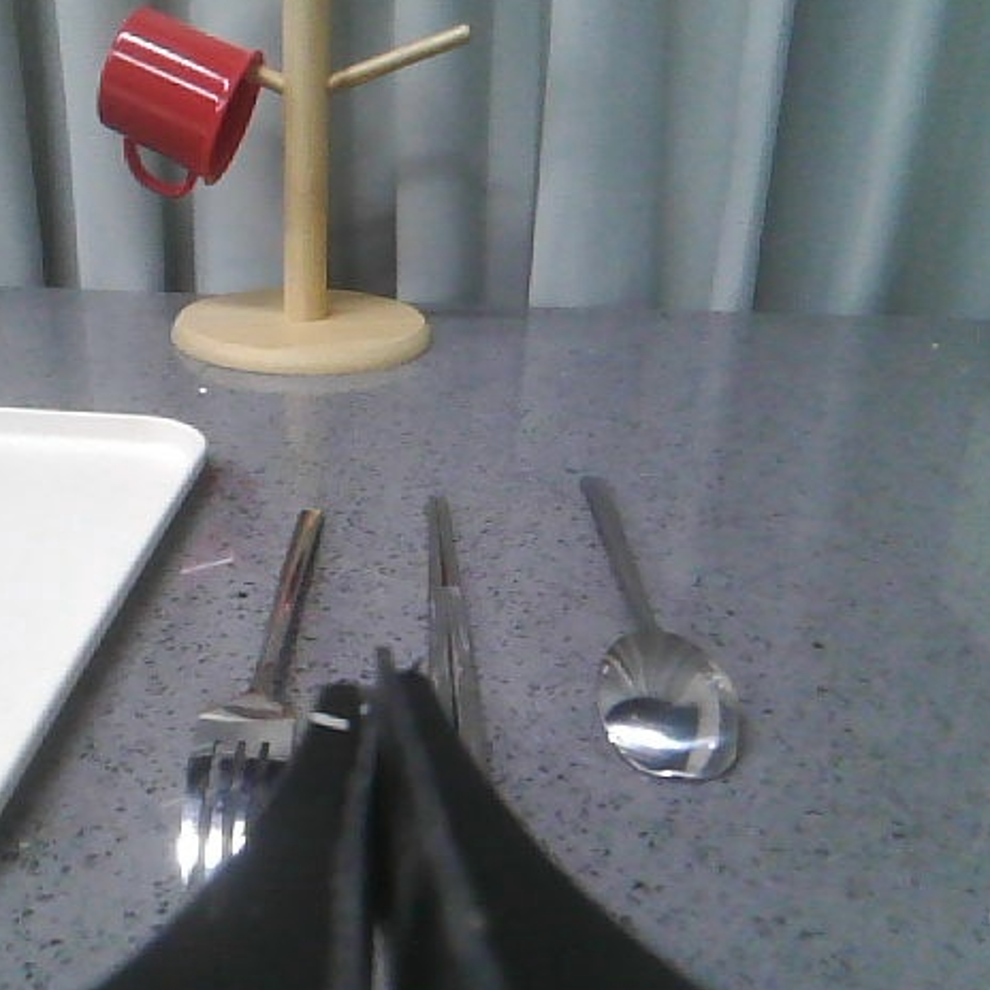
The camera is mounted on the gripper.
> Which direction should the fork at [257, 700] be nudged, left or right, to bring it sideways toward the spoon at [656, 668] in the picture?
right
> Is the spoon at [656, 668] inside a full-height crop that spans from the image's right edge to the gripper?
yes
> Which way, left or right, should you tell someone standing in front of the camera and facing it to turn so the fork at [257, 700] is straight ahead?
right
